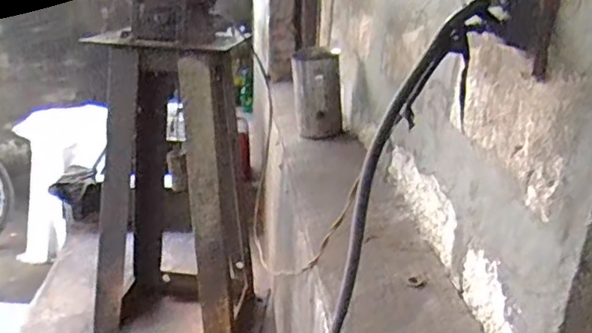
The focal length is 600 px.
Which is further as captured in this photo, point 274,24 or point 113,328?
point 274,24

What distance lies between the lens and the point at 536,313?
599 millimetres

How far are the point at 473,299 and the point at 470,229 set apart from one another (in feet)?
0.292

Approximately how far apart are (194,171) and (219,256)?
0.689 ft

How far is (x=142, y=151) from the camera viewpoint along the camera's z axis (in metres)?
1.634

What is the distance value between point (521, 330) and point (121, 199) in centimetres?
97.0

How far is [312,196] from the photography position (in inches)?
43.30

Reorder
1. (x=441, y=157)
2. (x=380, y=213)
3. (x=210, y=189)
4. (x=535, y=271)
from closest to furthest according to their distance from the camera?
(x=535, y=271), (x=441, y=157), (x=380, y=213), (x=210, y=189)

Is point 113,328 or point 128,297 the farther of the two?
point 128,297

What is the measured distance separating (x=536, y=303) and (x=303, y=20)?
1.592 meters

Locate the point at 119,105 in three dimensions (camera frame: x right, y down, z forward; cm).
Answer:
(-39.1, -13.5, 132.0)

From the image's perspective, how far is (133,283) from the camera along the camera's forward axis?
165.0 cm

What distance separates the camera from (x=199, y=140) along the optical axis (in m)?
1.316

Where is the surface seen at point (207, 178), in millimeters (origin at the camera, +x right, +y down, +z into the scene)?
(-197, 26, 1332)

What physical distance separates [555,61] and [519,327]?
11.02 inches

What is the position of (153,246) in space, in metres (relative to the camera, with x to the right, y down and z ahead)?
(-0.402, 0.225, 1.676)

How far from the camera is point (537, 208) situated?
2.016 ft

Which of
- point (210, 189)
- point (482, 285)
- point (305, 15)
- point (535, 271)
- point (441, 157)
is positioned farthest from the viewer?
point (305, 15)

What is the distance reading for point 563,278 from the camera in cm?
55.7

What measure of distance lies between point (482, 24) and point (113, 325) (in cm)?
114.2

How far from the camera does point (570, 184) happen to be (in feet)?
1.828

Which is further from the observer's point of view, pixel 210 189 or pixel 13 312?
pixel 13 312

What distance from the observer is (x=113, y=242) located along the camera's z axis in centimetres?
138.1
